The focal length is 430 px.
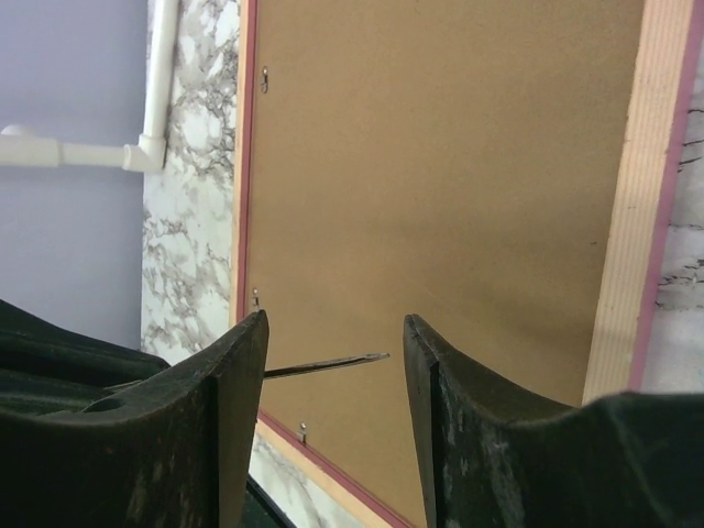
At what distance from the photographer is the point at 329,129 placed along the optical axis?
1.012 ft

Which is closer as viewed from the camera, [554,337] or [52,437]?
[52,437]

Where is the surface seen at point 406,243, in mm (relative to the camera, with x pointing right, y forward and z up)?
(31, 260, 14)

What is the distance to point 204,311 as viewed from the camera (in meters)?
0.513

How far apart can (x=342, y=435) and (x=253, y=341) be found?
21.8 centimetres

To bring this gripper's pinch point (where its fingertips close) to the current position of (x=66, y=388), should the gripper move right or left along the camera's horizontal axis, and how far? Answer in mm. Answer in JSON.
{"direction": "left", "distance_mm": 87}

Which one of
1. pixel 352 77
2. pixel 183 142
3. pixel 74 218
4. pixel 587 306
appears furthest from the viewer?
pixel 74 218

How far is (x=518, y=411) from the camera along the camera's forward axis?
6.6 centimetres

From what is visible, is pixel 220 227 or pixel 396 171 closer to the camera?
pixel 396 171

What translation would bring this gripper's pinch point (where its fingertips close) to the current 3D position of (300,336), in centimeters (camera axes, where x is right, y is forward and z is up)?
(-3.8, 19.8, -3.6)

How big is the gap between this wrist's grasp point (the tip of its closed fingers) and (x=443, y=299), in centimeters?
10.8

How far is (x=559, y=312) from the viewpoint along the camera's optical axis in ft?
0.637

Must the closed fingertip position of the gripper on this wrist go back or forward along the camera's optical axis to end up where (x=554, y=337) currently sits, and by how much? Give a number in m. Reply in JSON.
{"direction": "forward", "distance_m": 0.047}

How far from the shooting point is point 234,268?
1.336 feet

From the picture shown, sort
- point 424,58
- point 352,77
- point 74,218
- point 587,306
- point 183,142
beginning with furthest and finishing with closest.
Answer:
point 74,218 > point 183,142 > point 352,77 > point 424,58 > point 587,306

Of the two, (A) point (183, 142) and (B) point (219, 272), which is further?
(A) point (183, 142)

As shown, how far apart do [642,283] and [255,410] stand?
0.481 ft

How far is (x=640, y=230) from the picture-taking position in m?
0.161

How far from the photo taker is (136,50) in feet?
2.147

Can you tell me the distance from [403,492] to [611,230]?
0.657ft

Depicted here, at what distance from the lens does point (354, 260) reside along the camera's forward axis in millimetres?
295

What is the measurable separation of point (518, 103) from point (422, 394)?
0.161m

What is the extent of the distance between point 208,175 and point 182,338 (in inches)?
8.85

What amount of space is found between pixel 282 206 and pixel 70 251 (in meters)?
0.481

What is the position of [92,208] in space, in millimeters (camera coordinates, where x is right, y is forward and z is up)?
(-407, 662, 91)

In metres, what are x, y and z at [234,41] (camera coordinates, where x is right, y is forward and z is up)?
(-0.121, 0.427, 0.226)

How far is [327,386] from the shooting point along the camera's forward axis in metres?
0.325
